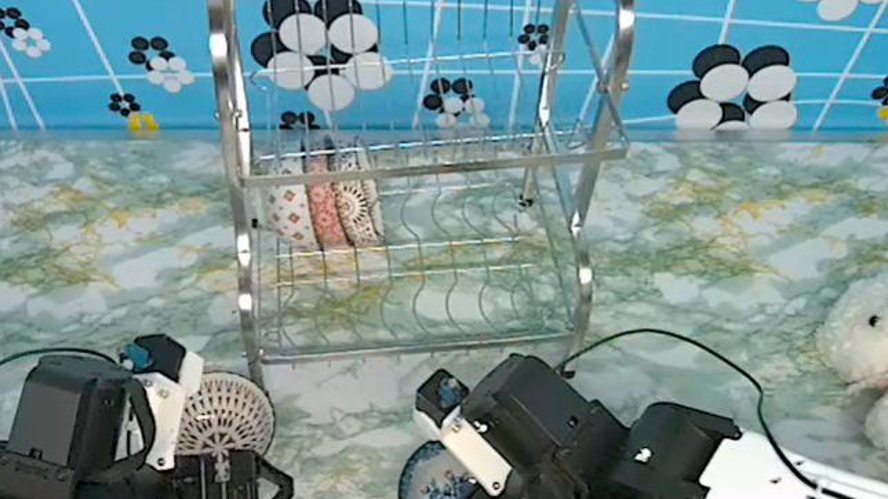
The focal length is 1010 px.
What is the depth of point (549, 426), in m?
0.627
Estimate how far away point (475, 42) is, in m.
1.141
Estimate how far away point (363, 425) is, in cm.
98.7
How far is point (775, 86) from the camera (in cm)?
121.2
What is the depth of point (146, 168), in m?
1.204
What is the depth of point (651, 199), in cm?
116.6
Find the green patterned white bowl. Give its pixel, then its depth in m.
(288, 203), 0.988 m
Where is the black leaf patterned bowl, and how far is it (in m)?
(330, 230), 1.002 m
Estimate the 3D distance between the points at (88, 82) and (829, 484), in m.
0.947
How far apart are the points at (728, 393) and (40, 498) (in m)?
0.692
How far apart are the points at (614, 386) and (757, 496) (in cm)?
47.4
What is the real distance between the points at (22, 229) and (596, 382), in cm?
64.8
